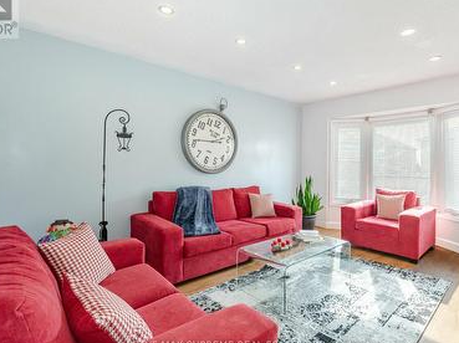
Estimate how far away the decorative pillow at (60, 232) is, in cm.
212.6
